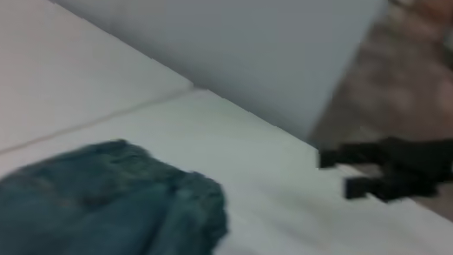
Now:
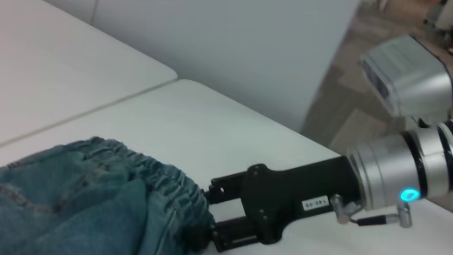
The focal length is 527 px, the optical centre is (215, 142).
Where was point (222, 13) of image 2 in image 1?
[238, 27]
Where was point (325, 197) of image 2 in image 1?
moved
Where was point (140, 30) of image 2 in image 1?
[158, 41]
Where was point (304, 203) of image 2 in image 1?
moved
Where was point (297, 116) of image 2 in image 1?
[307, 128]
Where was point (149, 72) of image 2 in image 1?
[167, 81]
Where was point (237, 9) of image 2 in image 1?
[253, 24]
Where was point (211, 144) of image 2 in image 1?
[224, 151]
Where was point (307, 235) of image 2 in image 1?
[314, 240]
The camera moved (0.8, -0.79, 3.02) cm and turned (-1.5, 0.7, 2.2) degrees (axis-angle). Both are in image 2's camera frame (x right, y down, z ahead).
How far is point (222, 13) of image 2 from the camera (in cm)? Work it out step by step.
Match in image 1: (238, 27)
Lens distortion: small
Corrected for the turn = (238, 27) rotated by (1.5, -0.7, -2.2) degrees = (227, 12)
Parallax in x = 227 - 222 = 5 px, too small to triangulate
Estimated depth ≈ 78.8 cm
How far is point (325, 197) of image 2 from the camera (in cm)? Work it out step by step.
Match in image 1: it moved, so can't triangulate
Estimated depth ≈ 40.0 cm
